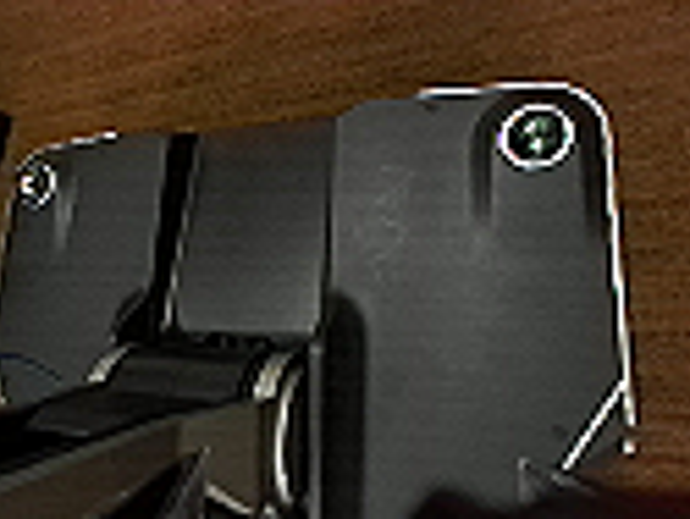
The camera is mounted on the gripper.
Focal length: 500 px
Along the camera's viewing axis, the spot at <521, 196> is 0.42 m out.
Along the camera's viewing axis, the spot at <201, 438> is 0.29 m out.
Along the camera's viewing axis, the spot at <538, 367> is 0.40 m out.
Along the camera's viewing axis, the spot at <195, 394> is 0.36 m out.
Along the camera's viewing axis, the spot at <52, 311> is 0.54 m out.
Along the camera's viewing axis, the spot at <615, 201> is 0.41 m out.
